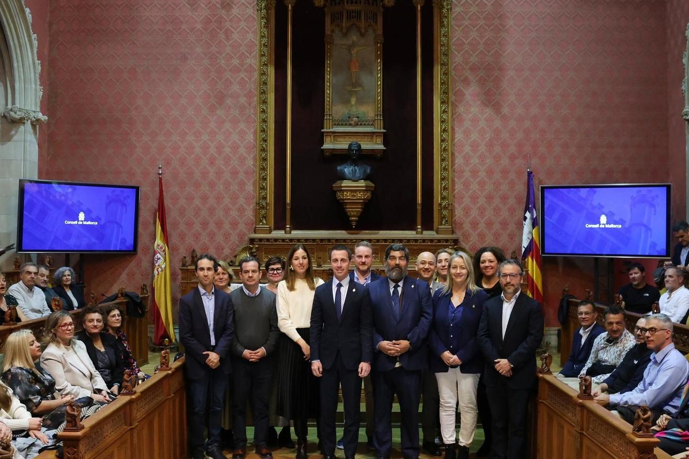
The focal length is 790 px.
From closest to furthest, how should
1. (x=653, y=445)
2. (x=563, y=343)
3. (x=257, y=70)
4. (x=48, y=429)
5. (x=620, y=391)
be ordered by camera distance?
(x=653, y=445), (x=48, y=429), (x=620, y=391), (x=563, y=343), (x=257, y=70)

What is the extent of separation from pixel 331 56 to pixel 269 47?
0.78 metres

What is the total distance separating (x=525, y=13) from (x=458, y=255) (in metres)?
5.53

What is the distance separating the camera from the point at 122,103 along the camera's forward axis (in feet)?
32.5

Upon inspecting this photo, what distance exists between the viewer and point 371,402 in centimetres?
572

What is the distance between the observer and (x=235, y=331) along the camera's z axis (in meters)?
5.44

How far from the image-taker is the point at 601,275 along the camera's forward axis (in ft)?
31.8

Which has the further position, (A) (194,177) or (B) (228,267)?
(A) (194,177)

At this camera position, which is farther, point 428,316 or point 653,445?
point 428,316

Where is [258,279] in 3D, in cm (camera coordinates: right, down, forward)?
(-60, 35, 549)

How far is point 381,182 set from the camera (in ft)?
32.8

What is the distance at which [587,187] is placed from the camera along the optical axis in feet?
29.5

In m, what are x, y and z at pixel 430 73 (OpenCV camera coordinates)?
(1.09, -1.97, 9.98)

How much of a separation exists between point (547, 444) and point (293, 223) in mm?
5638

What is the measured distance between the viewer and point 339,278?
5.25 metres

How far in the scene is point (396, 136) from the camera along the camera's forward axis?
999 cm

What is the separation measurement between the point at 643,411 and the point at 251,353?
273 cm

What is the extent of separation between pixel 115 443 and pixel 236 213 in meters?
6.12

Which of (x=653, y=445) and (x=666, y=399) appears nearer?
(x=653, y=445)

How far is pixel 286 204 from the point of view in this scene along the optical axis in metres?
9.83

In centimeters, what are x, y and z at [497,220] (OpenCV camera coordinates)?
(192, -11, 994)

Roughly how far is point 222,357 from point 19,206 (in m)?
4.28

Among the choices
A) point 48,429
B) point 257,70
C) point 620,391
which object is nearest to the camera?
point 48,429
